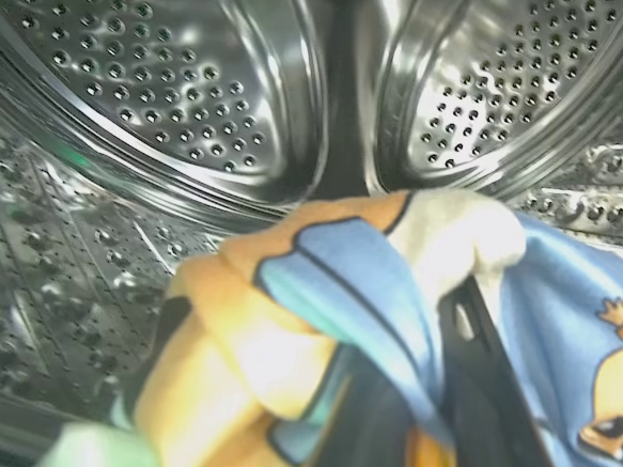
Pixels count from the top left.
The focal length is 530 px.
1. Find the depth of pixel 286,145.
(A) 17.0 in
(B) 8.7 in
A
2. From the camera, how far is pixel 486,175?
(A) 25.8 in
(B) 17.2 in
B
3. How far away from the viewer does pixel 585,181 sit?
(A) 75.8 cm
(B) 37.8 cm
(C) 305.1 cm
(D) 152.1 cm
B
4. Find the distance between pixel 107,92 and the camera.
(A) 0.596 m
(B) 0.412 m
B
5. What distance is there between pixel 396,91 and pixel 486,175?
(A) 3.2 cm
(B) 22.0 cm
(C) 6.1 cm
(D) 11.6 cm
D
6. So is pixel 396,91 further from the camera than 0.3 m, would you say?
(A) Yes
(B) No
A
